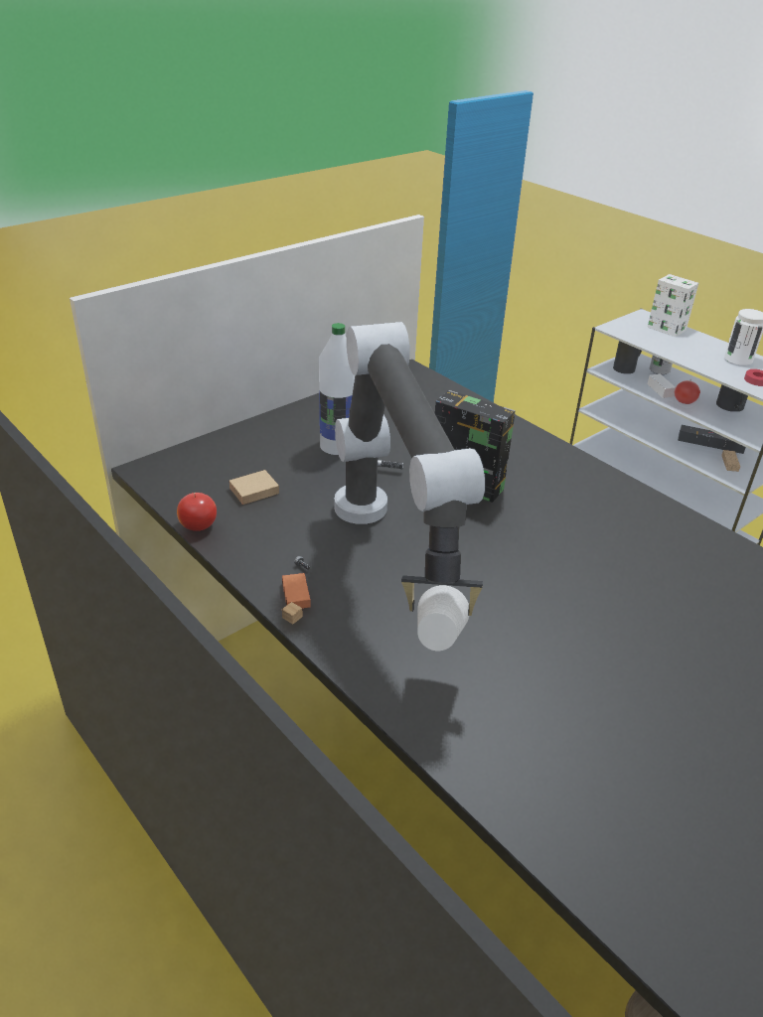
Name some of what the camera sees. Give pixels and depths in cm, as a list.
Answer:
- bottle (334,387): 187.5 cm
- box (479,434): 177.0 cm

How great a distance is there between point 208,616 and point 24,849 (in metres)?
0.74

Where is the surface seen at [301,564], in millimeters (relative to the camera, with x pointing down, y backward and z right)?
(111, -1638, -158)

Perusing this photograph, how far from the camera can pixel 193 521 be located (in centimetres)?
168.5

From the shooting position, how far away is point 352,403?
1599 mm

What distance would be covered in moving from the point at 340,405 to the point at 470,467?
693mm

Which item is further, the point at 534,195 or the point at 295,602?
the point at 534,195

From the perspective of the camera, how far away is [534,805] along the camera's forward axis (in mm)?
1229

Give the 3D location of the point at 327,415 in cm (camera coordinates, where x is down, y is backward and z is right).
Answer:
(-21.6, -192.5, -12.6)

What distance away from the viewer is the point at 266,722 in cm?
102.7

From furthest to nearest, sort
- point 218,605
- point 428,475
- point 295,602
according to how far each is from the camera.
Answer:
1. point 218,605
2. point 295,602
3. point 428,475

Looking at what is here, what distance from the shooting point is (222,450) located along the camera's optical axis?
198.1 centimetres

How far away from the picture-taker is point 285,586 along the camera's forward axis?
1.57m

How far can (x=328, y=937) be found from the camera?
1.16 m

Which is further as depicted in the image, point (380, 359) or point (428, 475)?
point (380, 359)

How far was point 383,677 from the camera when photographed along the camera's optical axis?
1.42 m

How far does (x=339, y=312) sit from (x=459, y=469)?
1003 mm

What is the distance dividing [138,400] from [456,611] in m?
0.95
